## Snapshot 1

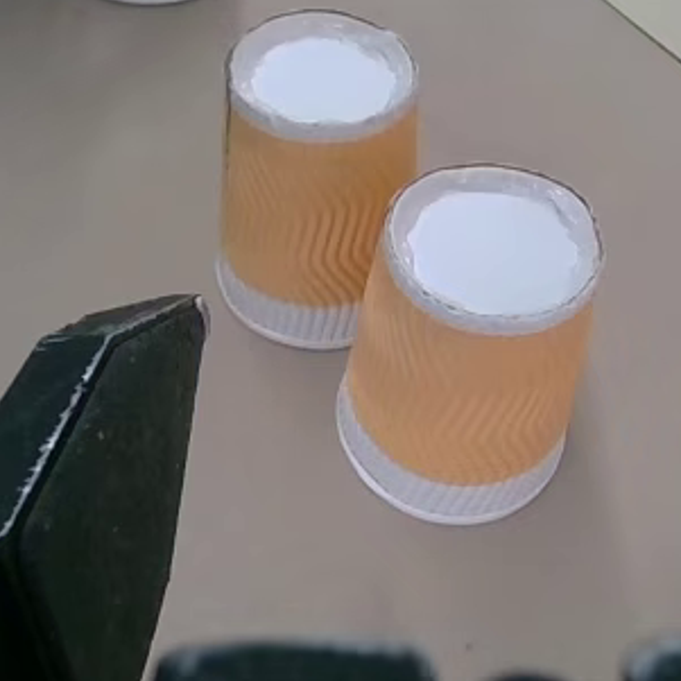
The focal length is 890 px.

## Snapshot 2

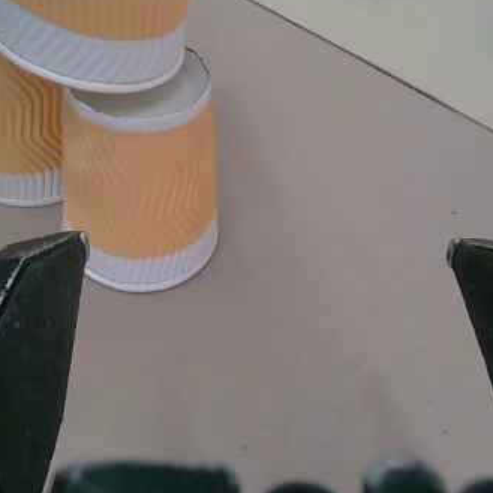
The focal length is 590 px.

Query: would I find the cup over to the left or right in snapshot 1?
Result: right
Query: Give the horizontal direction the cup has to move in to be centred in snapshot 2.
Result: right
